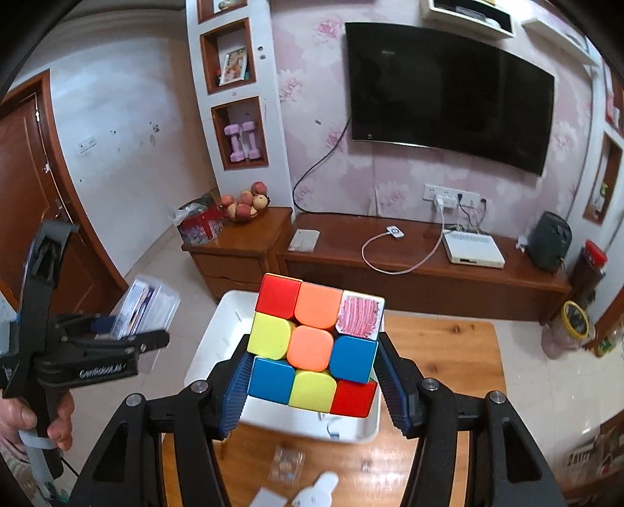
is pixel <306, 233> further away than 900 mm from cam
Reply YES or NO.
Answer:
YES
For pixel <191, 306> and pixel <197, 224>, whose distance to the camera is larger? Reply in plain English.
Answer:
Pixel <191, 306> sits farther back.
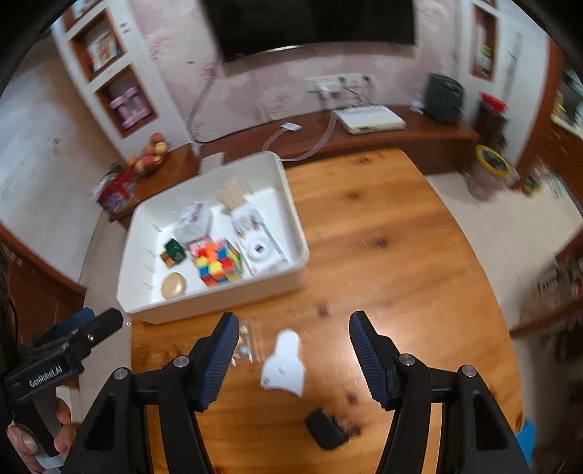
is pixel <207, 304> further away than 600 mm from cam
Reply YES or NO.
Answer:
NO
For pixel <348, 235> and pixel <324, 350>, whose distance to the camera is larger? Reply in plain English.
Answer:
Pixel <348, 235> sits farther back.
